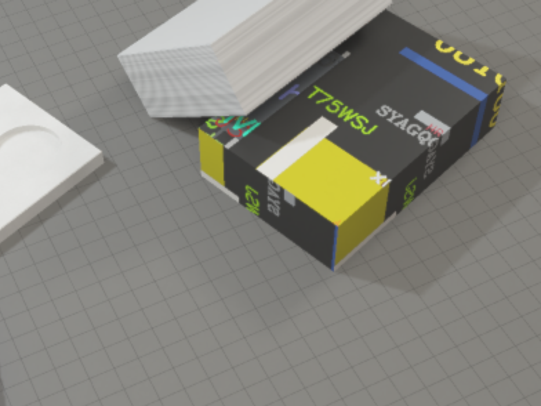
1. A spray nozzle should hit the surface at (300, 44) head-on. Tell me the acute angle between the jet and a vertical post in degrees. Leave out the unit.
54
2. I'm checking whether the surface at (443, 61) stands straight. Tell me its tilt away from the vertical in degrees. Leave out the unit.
90
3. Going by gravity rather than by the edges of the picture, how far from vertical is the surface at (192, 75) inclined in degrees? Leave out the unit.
0
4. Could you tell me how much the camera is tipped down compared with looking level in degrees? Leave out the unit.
50
